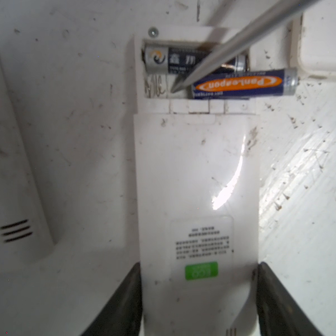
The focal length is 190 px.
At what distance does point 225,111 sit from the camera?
0.077 meters

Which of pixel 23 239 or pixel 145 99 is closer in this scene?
pixel 145 99

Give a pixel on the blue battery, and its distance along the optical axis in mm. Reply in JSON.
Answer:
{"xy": [240, 84], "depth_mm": 71}

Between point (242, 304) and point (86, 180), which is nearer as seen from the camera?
point (242, 304)

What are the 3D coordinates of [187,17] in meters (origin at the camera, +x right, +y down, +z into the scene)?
(0.010, -0.067, 0.088)

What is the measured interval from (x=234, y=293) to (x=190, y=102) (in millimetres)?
81

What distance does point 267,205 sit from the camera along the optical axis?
3.61 inches

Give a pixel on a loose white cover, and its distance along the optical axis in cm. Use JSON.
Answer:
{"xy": [330, 43], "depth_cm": 7.6}

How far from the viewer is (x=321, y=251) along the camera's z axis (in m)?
0.089

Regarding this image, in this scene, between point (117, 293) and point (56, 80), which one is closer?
point (117, 293)

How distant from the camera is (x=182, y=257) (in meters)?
0.081

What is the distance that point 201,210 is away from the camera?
0.079 m

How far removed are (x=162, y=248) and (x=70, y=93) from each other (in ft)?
0.268

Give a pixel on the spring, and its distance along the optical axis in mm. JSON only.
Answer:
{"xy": [154, 87], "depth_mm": 85}

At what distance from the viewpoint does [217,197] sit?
0.258ft

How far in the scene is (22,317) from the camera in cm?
12.6

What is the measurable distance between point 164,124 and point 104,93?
0.041 m

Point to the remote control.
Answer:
[194, 174]

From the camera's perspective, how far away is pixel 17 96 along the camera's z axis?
0.106 metres

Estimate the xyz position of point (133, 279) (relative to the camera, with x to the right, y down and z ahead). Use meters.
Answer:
(-0.014, 0.044, 0.085)

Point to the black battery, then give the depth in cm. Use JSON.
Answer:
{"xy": [165, 60], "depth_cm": 7.9}

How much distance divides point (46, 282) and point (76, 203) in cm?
4.8
